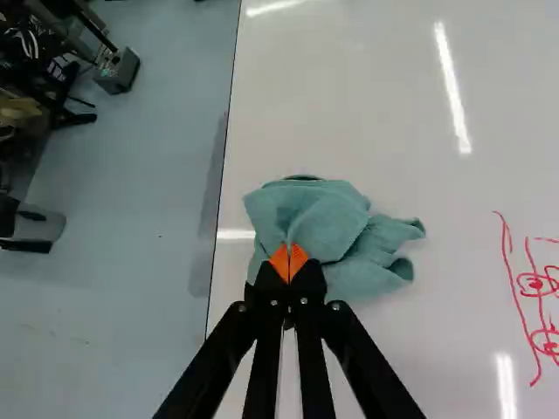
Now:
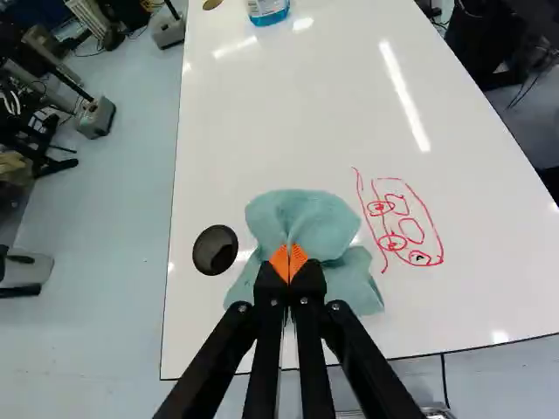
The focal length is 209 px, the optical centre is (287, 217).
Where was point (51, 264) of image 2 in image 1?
[62, 222]
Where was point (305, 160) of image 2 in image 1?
[418, 186]
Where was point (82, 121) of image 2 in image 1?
[103, 73]
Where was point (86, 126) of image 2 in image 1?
[106, 79]
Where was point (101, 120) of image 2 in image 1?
[123, 75]
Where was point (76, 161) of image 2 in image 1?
[94, 116]
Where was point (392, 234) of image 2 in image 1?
[552, 329]
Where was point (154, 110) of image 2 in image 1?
[181, 70]
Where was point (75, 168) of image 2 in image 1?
[93, 123]
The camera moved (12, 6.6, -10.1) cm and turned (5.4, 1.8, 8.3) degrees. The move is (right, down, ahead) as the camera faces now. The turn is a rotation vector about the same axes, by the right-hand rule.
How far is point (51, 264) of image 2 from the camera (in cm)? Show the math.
In image 1: (62, 222)
Lens distortion: too large to triangulate
Depth ≈ 150.9 cm
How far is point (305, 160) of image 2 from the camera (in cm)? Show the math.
In image 1: (418, 186)
Lens distortion: small
With the camera's turn undone = (418, 186) rotated by (-5.4, -1.8, -8.3) degrees = (403, 189)
Shift in x = 403 − 305 = 98 px
Pixels from centre = 403 − 287 = 116 px
Depth = (focal length × move right − pixels from centre × move ahead) / shift = (209 × 12 − 116 × (-10.1)) / 98 = (2508 − (-1171.6)) / 98 = 3679.6 / 98 = 37.5 cm
